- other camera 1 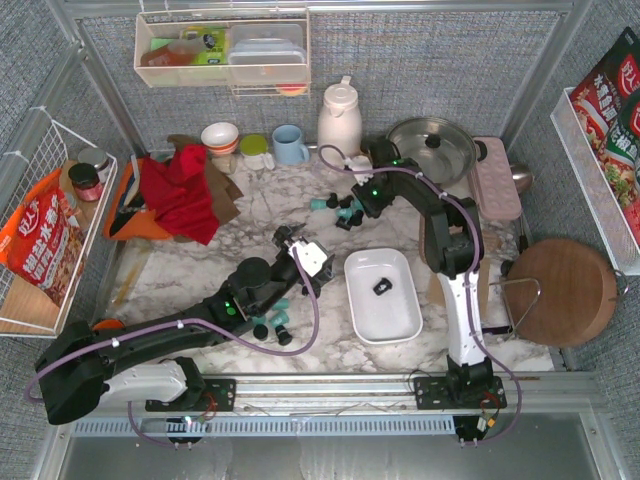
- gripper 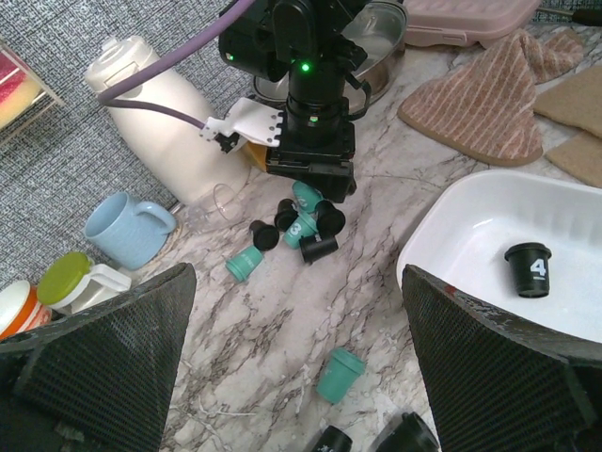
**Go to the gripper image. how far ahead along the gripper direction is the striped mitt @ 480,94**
Something like 0.338 metres.

